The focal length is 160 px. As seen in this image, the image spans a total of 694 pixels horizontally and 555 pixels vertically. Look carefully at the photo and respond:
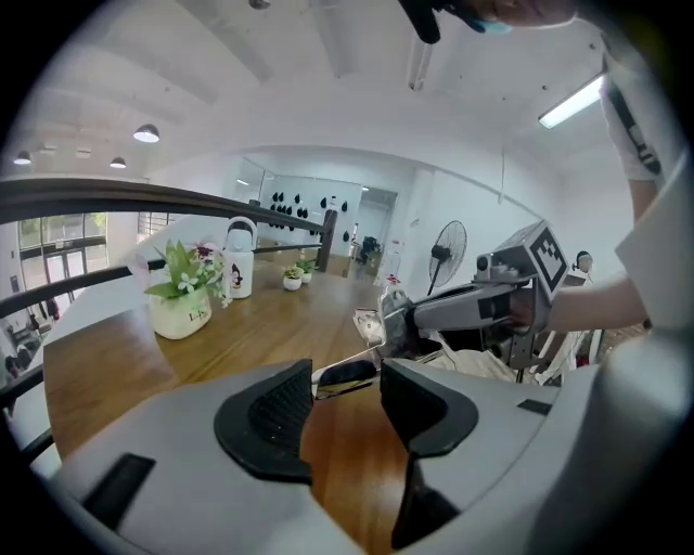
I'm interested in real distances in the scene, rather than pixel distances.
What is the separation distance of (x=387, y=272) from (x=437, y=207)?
61.93 inches

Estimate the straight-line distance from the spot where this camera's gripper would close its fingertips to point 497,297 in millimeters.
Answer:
133

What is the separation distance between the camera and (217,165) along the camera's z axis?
7.836 ft

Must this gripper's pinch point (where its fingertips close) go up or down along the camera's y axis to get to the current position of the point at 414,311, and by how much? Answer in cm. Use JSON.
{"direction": "up", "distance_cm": 2.0}

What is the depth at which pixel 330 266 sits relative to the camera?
3.987 m

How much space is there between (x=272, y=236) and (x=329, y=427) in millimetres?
4448

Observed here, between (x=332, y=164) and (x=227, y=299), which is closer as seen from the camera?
(x=227, y=299)

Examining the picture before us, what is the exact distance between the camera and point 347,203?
391.7 centimetres

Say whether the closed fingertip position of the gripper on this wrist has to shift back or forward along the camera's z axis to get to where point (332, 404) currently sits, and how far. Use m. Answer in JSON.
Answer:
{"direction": "forward", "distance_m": 0.088}

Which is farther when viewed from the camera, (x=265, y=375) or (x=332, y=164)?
(x=332, y=164)

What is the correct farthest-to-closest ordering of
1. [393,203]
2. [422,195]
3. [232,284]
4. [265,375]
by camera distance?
1. [393,203]
2. [422,195]
3. [232,284]
4. [265,375]

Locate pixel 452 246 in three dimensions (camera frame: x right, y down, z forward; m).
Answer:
(1.259, -0.378, 1.749)

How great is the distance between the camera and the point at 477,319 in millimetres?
123

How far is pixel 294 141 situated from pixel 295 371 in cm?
295.3

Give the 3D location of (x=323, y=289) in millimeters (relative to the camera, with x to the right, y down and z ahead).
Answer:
(-96, 48, 647)

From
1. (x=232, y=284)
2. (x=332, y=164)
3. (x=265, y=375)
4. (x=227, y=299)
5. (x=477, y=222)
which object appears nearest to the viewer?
(x=265, y=375)

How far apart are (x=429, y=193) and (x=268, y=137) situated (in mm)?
2673

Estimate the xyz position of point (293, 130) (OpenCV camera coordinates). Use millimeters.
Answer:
(-834, -2273, 1941)

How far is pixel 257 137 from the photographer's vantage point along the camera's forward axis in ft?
6.691

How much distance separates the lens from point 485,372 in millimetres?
1318

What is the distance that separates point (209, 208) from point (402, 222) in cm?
341.8

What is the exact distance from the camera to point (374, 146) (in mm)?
1851

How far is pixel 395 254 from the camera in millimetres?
3167

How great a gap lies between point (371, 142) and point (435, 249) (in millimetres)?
1675

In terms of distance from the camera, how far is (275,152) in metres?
2.254

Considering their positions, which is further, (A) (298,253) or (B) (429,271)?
(A) (298,253)

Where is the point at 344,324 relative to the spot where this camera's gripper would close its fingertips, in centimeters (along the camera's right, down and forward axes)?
(-1.7, 7.2, 31.7)
